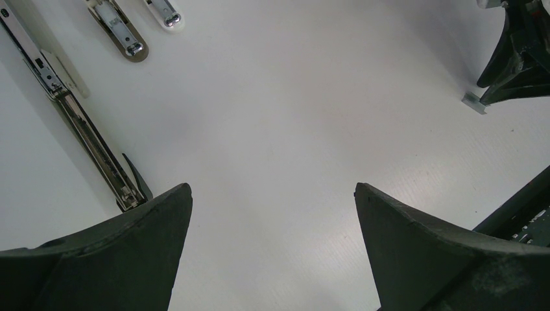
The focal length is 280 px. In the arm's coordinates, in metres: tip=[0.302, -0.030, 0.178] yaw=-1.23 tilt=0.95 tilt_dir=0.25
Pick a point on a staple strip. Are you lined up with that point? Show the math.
Staple strip: pixel (473, 102)
Where the gripper would land if lowered straight down: (258, 181)
Gap right in the picture ≈ 0.280 m
Gap up in the picture ≈ 0.099 m
Picture right, in the arm's axes = (cos(yaw), sin(yaw)) = (cos(-1.23), sin(-1.23)) = (0.334, -0.942)
Picture up, in the arm's axes = (-sin(yaw), cos(yaw)) = (0.942, 0.334)
Move = gap right · picture right + gap up · picture up = 0.280 · (0.334, -0.942) + 0.099 · (0.942, 0.334) = (0.187, -0.231) m
Target = tip + move = (0.302, -0.030) + (0.187, -0.231) = (0.489, -0.261) m
Length of the move = √(0.187² + (-0.231)²) = 0.297 m
Lined up (within 0.02 m)? 0.297 ≥ 0.02, so no
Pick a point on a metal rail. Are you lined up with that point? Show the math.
Metal rail: pixel (77, 120)
Where the gripper would land if lowered straight down: (258, 181)
Gap right in the picture ≈ -0.181 m
Gap up in the picture ≈ 0.064 m
Picture right, in the arm's axes = (cos(yaw), sin(yaw)) = (cos(-1.23), sin(-1.23)) = (0.334, -0.942)
Picture up, in the arm's axes = (-sin(yaw), cos(yaw)) = (0.942, 0.334)
Move = gap right · picture right + gap up · picture up = -0.181 · (0.334, -0.942) + 0.064 · (0.942, 0.334) = (0.000, 0.192) m
Target = tip + move = (0.302, -0.030) + (0.000, 0.192) = (0.302, 0.162) m
Length of the move = √(0.000² + 0.192²) = 0.192 m
Lined up (within 0.02 m)? 0.192 ≥ 0.02, so no
